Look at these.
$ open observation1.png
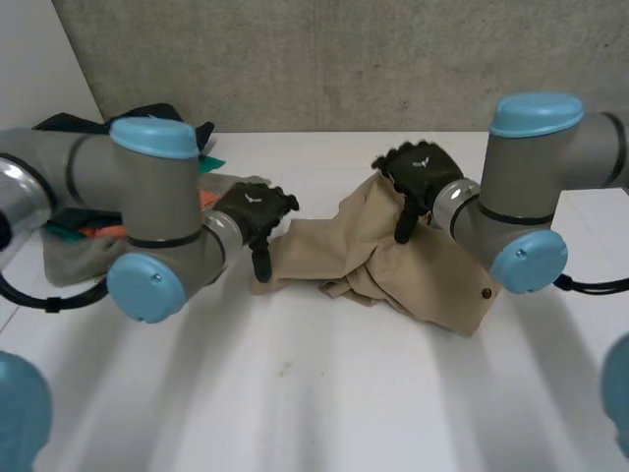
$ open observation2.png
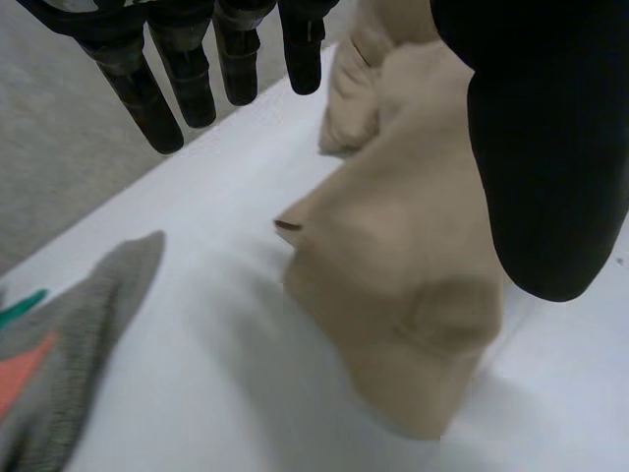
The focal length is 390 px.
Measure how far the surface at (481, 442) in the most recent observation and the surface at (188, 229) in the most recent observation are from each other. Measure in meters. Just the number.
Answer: 0.283
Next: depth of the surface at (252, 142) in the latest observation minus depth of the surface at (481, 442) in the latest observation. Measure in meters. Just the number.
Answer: 0.332
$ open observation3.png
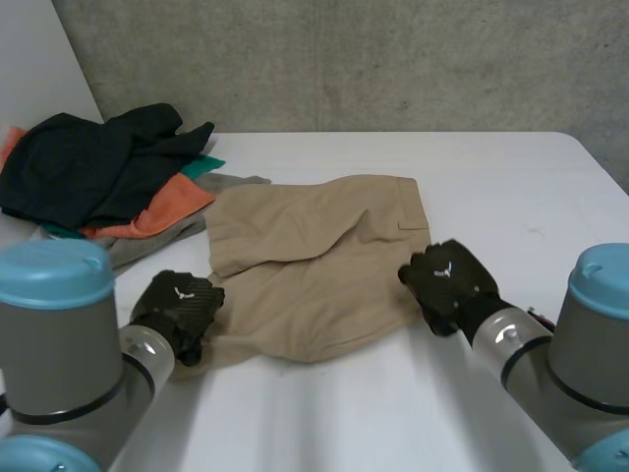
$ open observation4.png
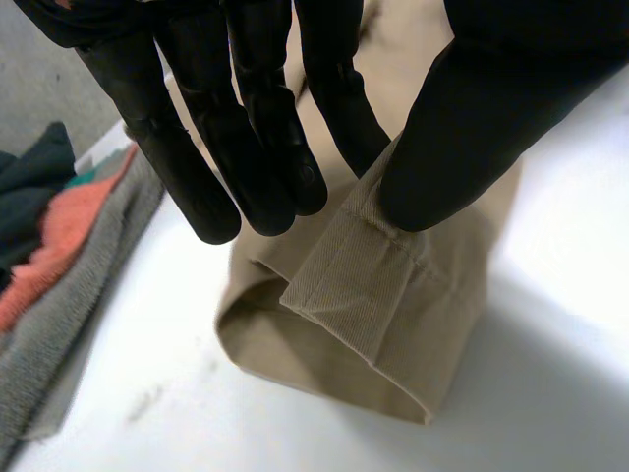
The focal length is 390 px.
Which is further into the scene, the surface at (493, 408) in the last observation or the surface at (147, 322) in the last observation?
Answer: surface at (147, 322) in the last observation
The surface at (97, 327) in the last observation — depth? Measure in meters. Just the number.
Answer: 0.281
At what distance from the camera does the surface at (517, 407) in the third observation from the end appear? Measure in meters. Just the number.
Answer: 0.159
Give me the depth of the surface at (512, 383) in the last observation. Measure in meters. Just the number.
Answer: 0.143
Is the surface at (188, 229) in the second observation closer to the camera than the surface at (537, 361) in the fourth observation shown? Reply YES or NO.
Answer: NO
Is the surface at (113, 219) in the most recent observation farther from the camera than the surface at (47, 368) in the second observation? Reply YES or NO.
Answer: YES
